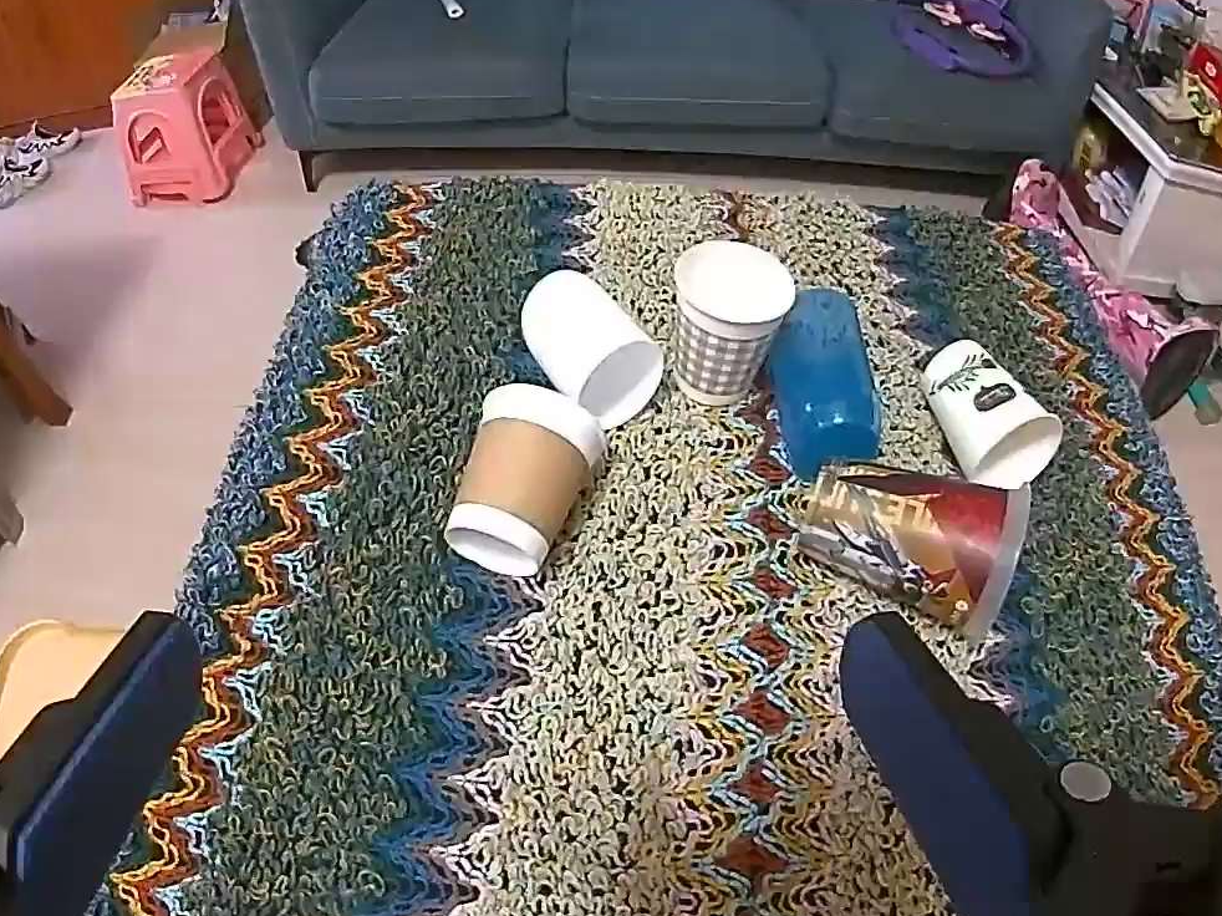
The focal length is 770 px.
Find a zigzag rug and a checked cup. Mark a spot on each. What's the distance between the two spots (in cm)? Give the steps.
Zigzag rug: at (388, 814), depth ≈ 31.7 cm
Checked cup: at (727, 325), depth ≈ 41.0 cm
Difference across the image ≈ 29.4 cm
Depth difference = 41.0 - 31.7 = 9.3 cm
Total distance = sqrt(difference across the image^2 + depth difference^2) = sqrt(29.4^2 + 9.3^2) = 30.8 cm
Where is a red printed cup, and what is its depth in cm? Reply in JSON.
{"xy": [923, 546], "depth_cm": 32.8}
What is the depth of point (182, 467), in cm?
130.6
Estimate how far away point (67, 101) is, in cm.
215.4
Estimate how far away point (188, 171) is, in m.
1.79
